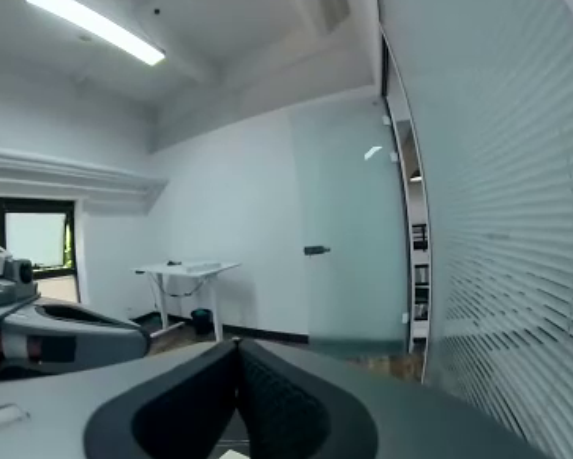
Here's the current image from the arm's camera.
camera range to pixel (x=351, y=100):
203 cm
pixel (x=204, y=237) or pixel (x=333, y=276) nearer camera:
pixel (x=333, y=276)
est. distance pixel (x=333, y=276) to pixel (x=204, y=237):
154 cm
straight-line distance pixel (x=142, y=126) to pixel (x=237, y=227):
219 cm
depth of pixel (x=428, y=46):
65 cm
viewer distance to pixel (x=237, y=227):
252 cm
